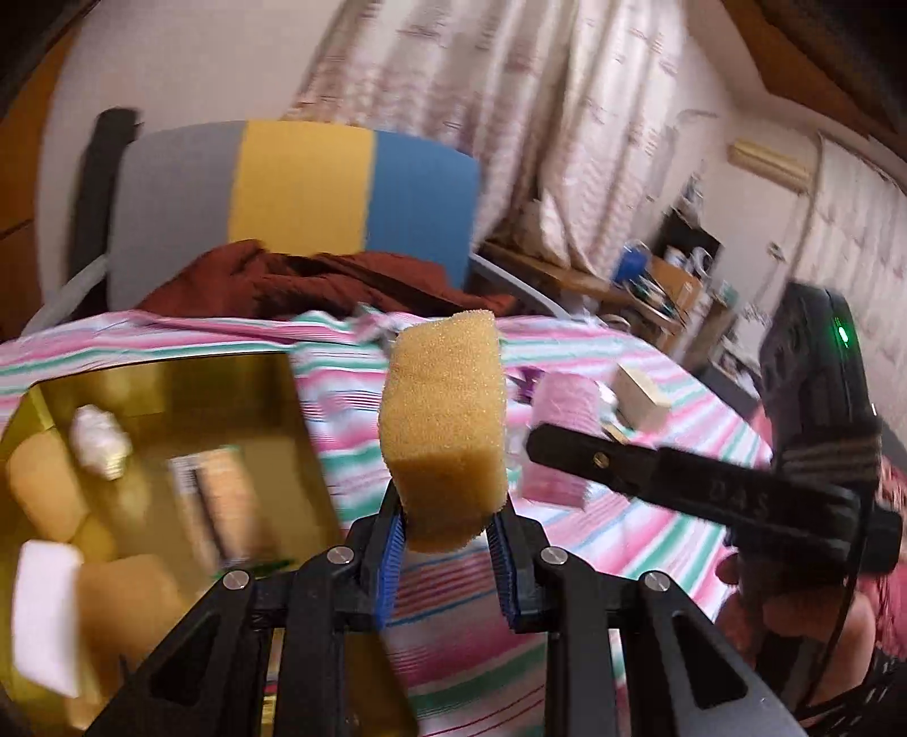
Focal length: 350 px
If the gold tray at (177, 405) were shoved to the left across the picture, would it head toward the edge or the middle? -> the edge
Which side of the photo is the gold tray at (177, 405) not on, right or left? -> right
